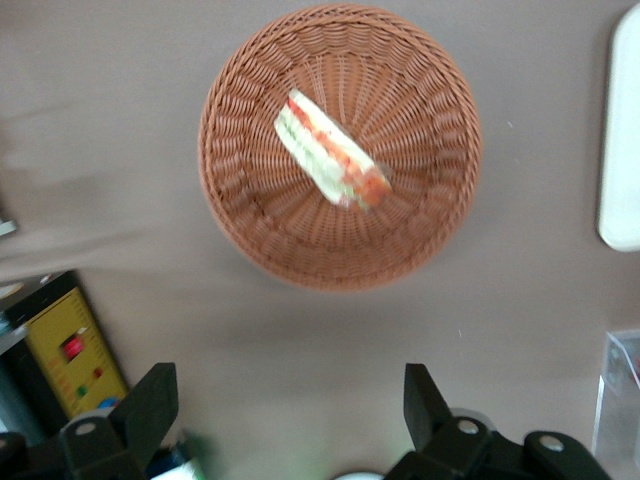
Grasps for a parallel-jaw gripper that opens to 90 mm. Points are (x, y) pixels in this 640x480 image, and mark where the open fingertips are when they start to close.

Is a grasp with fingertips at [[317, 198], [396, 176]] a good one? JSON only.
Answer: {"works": true}

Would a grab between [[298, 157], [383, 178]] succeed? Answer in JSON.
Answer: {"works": false, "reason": "slips"}

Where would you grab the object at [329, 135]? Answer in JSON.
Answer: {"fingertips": [[317, 201], [361, 128]]}

